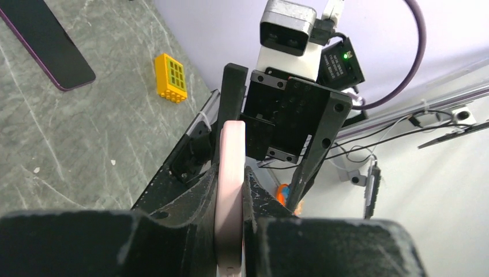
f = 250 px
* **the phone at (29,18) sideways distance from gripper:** 12.0 in left
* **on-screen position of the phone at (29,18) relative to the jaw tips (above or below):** above
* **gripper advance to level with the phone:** 10.8 in
